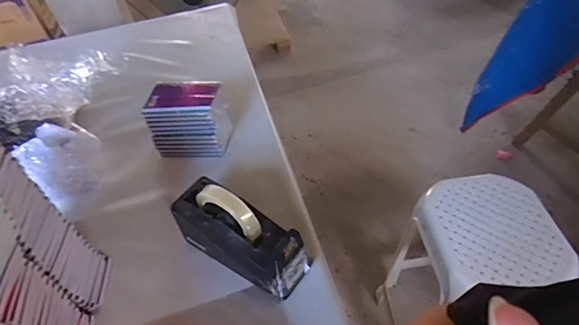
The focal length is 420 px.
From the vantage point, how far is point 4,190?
0.471 m

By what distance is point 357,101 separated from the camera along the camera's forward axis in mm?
2083

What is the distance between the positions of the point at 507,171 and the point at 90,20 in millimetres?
1834

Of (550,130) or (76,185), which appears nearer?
(76,185)

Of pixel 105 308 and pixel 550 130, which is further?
pixel 550 130

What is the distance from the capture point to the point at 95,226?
2.361ft

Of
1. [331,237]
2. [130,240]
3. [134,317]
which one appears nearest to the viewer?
[134,317]

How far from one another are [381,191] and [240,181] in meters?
1.114

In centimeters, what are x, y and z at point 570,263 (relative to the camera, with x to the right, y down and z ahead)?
(55.3, 19.9, 83.7)

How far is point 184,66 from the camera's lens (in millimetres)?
1059

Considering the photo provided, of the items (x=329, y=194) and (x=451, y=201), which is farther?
(x=329, y=194)

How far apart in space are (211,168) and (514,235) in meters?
0.647

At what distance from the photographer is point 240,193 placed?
736 millimetres

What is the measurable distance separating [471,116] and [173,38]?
1.293m

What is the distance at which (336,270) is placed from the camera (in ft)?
5.019

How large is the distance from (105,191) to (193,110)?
21.9 centimetres

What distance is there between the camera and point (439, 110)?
6.284 feet

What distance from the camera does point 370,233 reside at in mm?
1649

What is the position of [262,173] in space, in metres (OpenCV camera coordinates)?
(-0.049, 0.020, 0.773)

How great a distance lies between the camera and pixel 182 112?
75.5cm

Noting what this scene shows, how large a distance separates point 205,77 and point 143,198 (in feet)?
1.285

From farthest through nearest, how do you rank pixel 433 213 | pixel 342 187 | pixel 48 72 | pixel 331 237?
pixel 342 187 → pixel 331 237 → pixel 433 213 → pixel 48 72

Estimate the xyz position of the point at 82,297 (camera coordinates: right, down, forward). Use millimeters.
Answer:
(-291, 189, 597)
